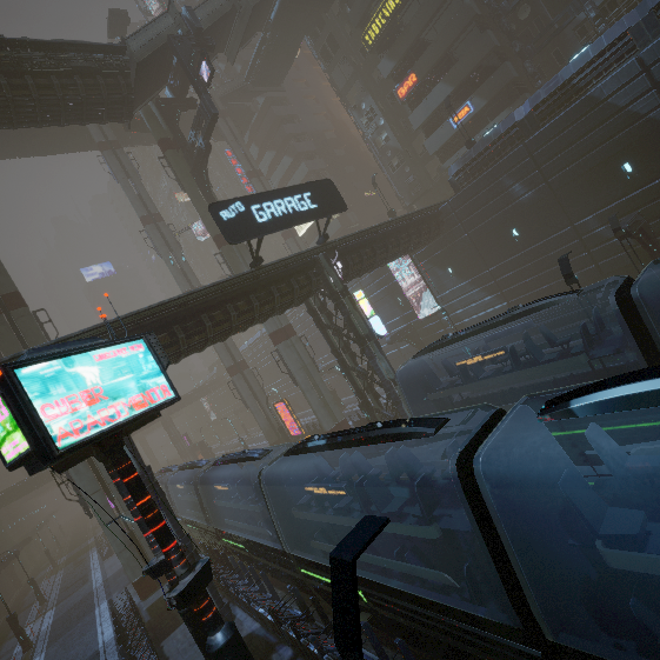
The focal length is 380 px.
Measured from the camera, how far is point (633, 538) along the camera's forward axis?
4.59 metres

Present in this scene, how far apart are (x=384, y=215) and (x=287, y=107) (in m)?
20.8

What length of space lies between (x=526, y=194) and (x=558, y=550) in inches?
980

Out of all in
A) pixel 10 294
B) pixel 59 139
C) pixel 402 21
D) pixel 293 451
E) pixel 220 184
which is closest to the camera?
pixel 293 451

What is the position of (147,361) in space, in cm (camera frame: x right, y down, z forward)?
(-356, 63, 713)

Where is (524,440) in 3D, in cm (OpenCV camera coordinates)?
(324, 187, 642)

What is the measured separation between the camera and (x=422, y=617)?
7.70 m

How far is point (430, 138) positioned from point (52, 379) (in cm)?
4047

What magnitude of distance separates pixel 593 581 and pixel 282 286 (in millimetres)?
16339

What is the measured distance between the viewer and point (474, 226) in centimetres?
2863

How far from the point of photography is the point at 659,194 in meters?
21.3

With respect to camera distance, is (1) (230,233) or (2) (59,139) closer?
(1) (230,233)

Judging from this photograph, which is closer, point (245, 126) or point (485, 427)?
point (485, 427)

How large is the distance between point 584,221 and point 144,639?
31.3 meters

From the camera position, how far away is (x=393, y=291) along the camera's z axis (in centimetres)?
3606

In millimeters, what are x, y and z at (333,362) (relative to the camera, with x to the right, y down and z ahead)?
(298, 3985, 44548)

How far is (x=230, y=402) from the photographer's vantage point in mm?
76481

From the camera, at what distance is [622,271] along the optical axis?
2376cm

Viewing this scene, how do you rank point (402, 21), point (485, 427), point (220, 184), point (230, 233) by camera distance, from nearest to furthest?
point (485, 427)
point (230, 233)
point (402, 21)
point (220, 184)

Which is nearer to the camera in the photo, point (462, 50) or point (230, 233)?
point (230, 233)

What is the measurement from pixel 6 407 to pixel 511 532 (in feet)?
24.6

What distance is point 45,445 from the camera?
4967 millimetres

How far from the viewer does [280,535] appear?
40.0 feet
